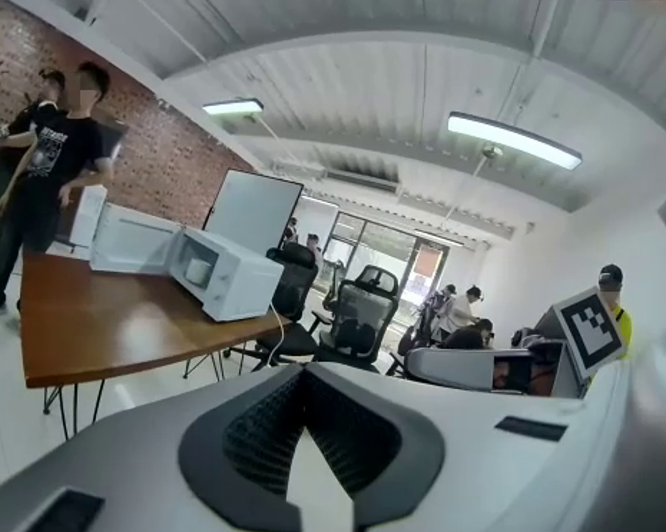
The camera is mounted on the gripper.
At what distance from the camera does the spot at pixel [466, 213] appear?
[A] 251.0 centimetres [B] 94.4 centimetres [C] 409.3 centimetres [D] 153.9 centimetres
C

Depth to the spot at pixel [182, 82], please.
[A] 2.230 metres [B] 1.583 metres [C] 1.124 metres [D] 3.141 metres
A

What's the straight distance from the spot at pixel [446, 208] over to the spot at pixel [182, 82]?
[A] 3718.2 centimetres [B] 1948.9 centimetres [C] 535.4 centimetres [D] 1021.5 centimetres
C

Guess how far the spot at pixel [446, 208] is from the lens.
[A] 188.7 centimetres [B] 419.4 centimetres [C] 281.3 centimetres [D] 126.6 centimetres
B

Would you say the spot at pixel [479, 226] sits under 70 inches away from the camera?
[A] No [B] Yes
A

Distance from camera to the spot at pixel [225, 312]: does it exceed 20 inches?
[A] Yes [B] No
A

